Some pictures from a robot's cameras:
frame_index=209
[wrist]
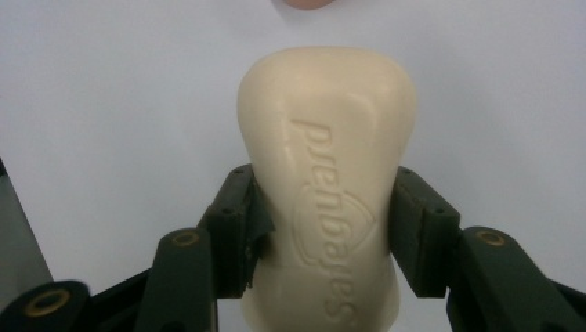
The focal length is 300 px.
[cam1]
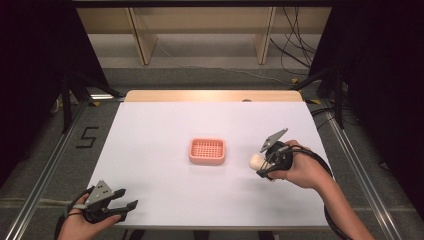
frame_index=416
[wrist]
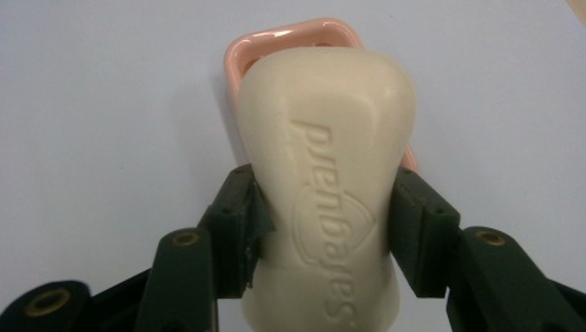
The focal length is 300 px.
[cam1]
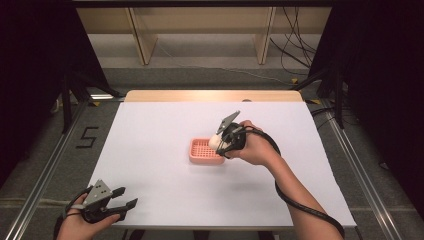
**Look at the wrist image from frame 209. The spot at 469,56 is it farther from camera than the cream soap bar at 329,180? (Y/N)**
Y

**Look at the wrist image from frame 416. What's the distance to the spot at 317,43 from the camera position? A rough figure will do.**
roughly 18 centimetres

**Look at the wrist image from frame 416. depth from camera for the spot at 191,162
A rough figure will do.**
roughly 19 centimetres

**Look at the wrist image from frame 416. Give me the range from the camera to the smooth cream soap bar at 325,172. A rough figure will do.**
roughly 8 centimetres

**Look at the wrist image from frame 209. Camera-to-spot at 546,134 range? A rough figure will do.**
roughly 19 centimetres

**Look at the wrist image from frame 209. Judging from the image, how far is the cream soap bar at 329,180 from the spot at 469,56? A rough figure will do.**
roughly 18 centimetres

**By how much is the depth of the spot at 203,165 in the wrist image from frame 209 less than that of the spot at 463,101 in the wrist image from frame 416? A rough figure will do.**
3 centimetres

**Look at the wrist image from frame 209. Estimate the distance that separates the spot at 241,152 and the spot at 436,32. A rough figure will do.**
roughly 15 centimetres

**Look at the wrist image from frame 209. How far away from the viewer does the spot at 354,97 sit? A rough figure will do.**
roughly 8 centimetres

